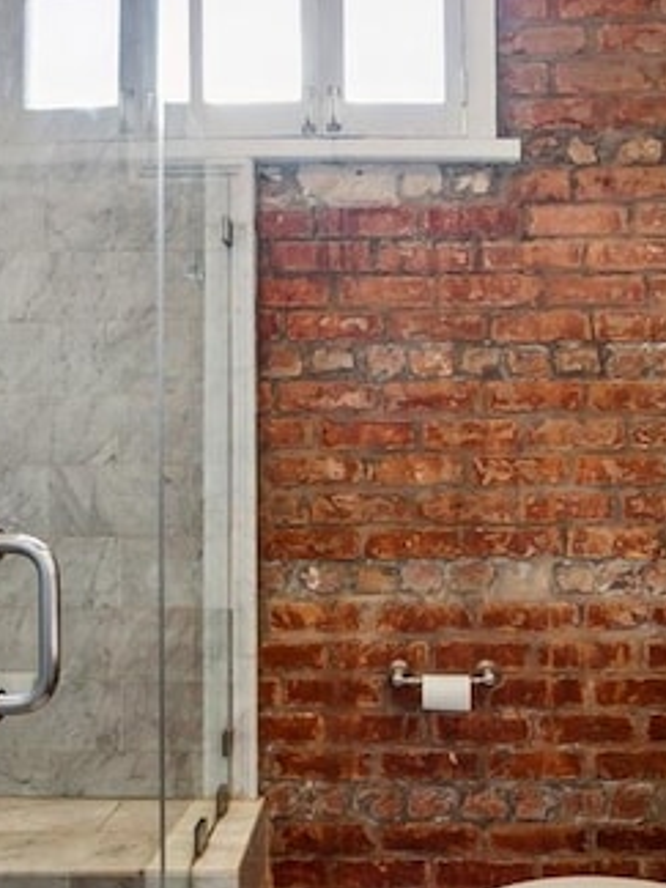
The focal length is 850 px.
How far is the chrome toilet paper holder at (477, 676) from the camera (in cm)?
187.1
